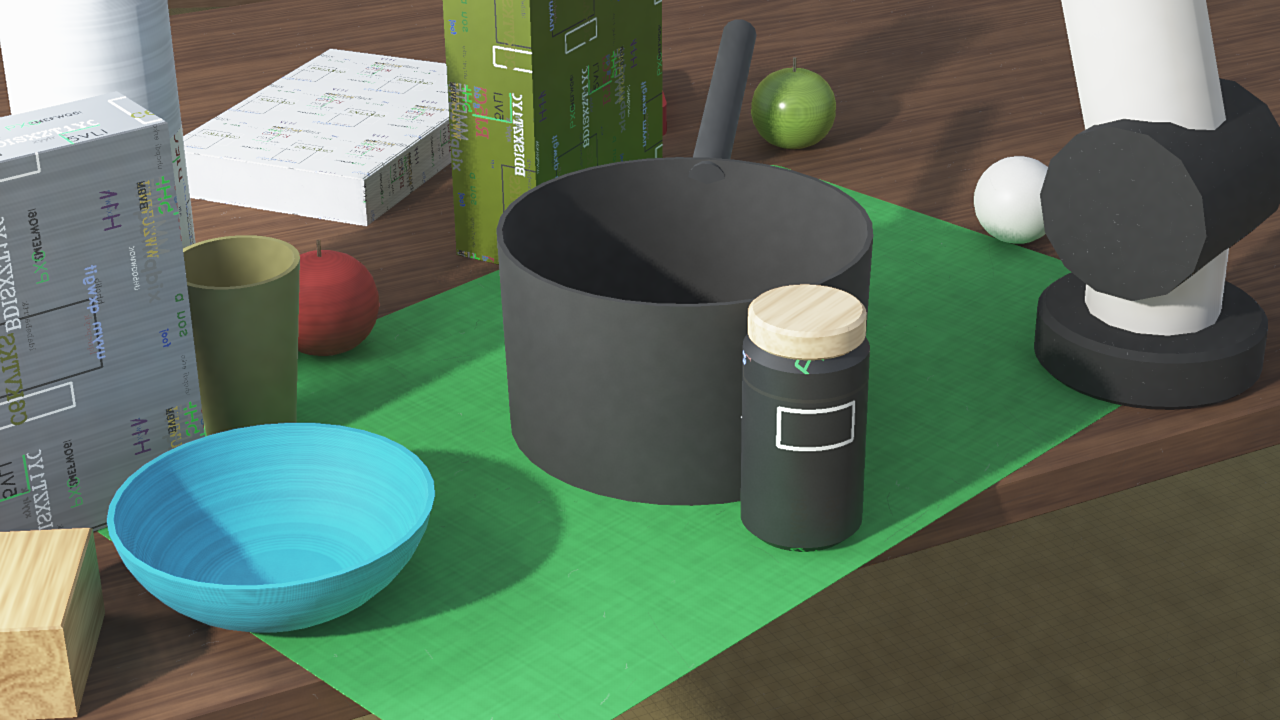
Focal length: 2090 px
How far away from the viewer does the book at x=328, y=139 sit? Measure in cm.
From the viewpoint of this photo, the book at x=328, y=139 is 145.8 cm away.

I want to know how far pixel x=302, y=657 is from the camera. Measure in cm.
The distance between the lens and pixel x=302, y=657 is 95.9 cm.

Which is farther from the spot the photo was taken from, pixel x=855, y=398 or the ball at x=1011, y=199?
Of pixel x=855, y=398 and the ball at x=1011, y=199, the one sitting further away is the ball at x=1011, y=199.

